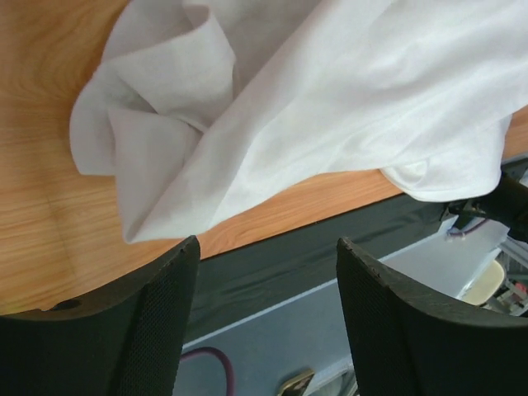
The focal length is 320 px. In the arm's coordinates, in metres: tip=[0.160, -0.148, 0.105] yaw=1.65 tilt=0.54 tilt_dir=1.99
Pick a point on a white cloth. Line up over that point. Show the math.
White cloth: pixel (215, 103)
Going straight down, the gripper lands at: (222, 184)
Gap right in the image ≈ 0.015 m (as if seen from straight overhead; perspective puts the point's pixel left of the landing spot)
Gap up in the image ≈ 0.029 m
Image right, in the arm's axes = (cos(yaw), sin(yaw)) = (cos(1.65), sin(1.65)) = (-0.079, 0.997)
Image up, in the arm's axes = (-sin(yaw), cos(yaw)) = (-0.997, -0.079)
Move = gap right × image right + gap up × image up = 0.015 × (-0.079, 0.997) + 0.029 × (-0.997, -0.079) = (-0.030, 0.013) m
Target = tip + move = (0.160, -0.148) + (-0.030, 0.013) = (0.130, -0.135) m
Length of the move = √((-0.030)² + 0.013²) = 0.033 m
Lined up already (within 0.02 m)? 0.033 ≥ 0.02, so no
